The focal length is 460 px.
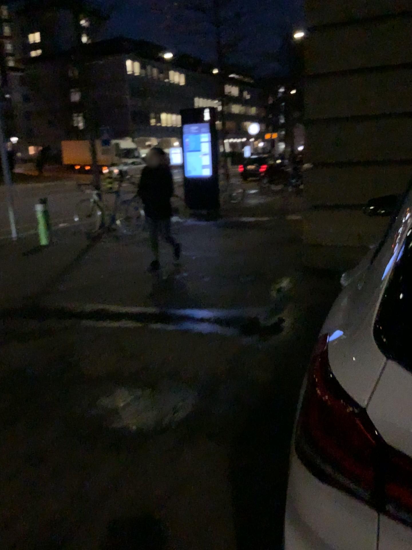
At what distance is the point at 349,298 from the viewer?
115 cm

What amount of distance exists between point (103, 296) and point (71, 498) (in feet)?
9.68

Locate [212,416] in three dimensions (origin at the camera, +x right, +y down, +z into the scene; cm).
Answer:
(4, 84, 263)

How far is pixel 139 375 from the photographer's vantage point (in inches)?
123

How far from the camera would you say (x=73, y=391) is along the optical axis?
293 cm

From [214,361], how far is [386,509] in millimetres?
2588

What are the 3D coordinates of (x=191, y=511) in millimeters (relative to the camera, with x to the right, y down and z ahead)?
(-59, 1015, 1930)

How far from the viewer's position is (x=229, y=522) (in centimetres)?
187

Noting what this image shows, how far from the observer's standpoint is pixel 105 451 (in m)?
2.34

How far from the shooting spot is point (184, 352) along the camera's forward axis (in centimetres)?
351

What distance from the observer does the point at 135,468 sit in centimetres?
221

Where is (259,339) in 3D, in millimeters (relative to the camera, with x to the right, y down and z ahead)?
(445, 575, 3754)

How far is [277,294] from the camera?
4.78 meters

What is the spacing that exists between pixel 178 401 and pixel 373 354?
2117 millimetres

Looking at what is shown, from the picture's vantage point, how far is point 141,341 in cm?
371
